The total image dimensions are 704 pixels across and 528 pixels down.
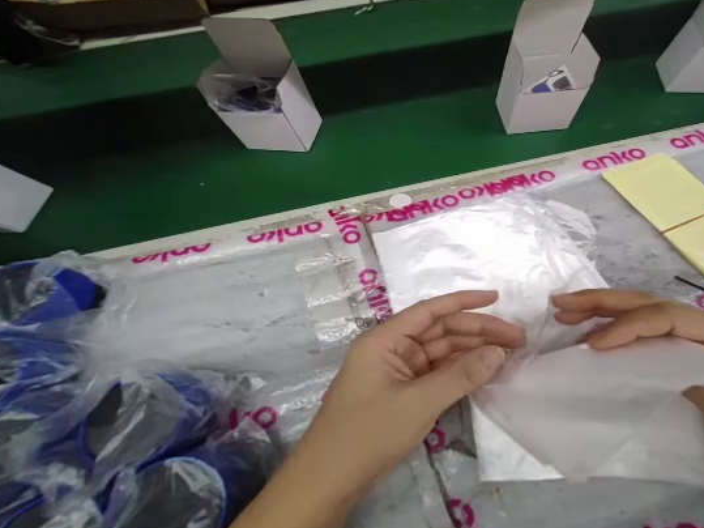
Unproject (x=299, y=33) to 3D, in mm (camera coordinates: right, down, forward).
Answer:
(-74, -403, 479)

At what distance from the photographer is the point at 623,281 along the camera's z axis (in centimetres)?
30.2

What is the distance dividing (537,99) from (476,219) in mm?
155

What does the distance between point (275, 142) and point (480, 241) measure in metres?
0.234

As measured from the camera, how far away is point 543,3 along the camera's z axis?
0.251m

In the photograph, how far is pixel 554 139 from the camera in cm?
36.9

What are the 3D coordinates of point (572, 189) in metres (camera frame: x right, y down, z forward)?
(0.195, -0.084, 0.327)

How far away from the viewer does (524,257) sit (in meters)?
0.311

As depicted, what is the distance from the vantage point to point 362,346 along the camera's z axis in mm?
255

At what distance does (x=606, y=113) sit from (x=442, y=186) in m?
0.215

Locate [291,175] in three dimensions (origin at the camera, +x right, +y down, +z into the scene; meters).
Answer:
(-0.062, -0.125, 0.429)

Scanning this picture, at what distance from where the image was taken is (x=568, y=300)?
0.253m

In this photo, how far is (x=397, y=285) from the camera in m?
0.330

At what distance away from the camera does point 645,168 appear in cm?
31.9

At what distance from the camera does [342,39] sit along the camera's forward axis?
455mm
